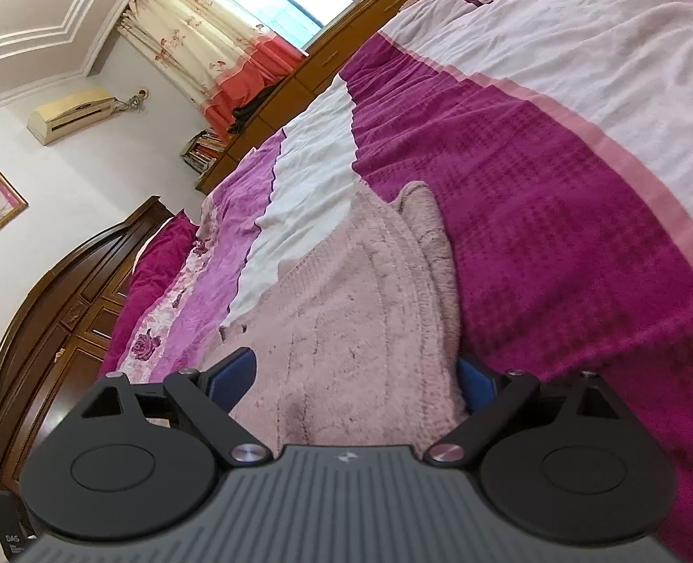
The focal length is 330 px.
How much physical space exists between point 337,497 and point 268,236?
0.559m

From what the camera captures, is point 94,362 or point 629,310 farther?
point 94,362

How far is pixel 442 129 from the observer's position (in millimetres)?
254

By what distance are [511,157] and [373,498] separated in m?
0.197

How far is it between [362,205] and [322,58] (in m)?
2.158

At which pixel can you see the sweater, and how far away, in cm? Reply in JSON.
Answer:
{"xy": [364, 330], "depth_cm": 17.7}

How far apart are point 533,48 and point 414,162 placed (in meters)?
0.167

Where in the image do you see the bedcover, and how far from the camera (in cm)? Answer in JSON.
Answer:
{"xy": [575, 218], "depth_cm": 12.0}

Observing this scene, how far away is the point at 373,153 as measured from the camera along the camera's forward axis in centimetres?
38.4

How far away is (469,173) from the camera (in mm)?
205

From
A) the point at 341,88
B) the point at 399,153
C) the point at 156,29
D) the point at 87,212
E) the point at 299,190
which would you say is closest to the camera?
the point at 399,153

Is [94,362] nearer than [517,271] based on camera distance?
No

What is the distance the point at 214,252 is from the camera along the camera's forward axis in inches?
41.66

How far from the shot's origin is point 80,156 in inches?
63.60

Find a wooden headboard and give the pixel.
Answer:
[59,308]

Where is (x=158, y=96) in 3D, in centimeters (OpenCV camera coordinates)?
(-166.8, -162.1, 229.3)

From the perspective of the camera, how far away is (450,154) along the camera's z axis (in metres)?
0.241

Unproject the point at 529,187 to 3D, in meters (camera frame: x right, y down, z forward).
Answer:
(0.097, -0.049, 0.154)

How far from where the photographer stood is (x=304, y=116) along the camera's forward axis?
3.159 ft

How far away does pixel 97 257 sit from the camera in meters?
1.430
